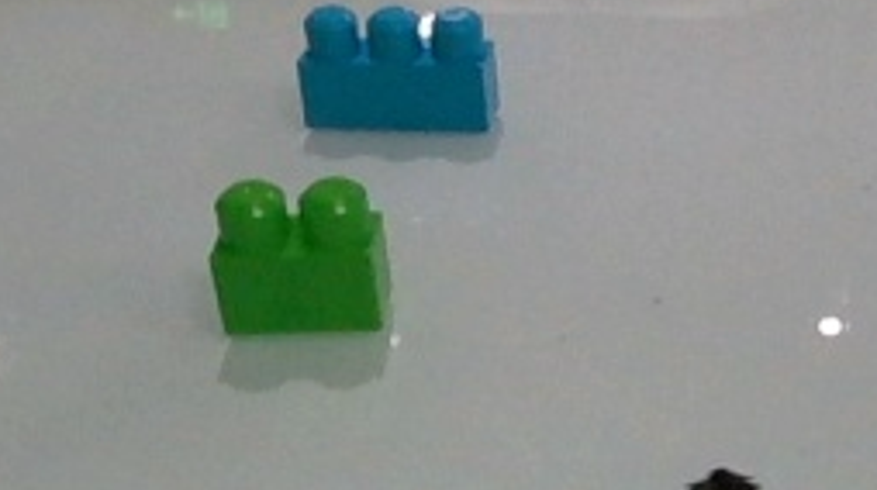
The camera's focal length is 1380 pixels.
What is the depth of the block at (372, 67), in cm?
69.4
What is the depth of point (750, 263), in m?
0.60
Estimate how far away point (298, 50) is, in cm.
80.8
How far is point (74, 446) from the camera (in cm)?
49.7
